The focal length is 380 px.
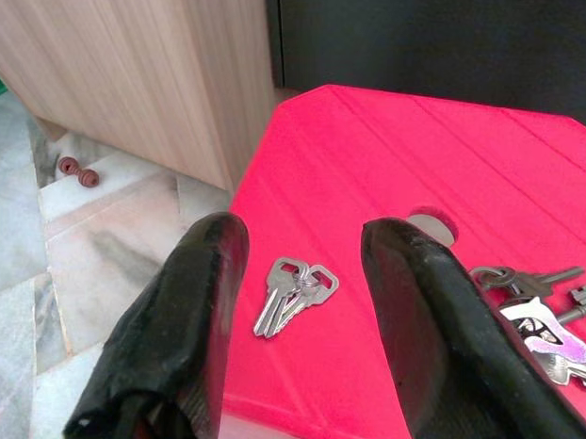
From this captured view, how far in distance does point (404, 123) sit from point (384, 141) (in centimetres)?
2.5

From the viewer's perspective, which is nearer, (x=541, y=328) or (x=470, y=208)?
(x=541, y=328)

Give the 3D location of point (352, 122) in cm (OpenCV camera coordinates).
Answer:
(4.5, -7.3, 28.5)

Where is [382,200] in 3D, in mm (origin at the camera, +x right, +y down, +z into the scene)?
(57, -12, 242)

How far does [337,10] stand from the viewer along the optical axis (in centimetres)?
50.1

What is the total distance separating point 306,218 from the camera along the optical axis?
0.778 feet

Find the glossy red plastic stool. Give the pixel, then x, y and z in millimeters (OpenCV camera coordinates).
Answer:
(387, 164), at (65, -38, 259)

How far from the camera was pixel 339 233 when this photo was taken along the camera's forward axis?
22.9 cm

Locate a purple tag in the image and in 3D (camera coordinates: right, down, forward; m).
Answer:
(543,330), at (0.112, 0.050, 0.168)

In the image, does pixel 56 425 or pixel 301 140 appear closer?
pixel 301 140

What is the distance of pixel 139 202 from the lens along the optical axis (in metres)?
0.818

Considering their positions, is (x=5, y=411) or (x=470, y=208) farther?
(x=5, y=411)

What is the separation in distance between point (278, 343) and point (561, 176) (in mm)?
211

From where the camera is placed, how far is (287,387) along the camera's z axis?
7.09 inches

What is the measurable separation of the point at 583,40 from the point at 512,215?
1.042 feet

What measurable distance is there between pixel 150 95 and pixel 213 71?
0.430 ft

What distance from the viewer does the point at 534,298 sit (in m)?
0.185

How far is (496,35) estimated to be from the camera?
1.444ft

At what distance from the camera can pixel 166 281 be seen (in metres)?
0.065
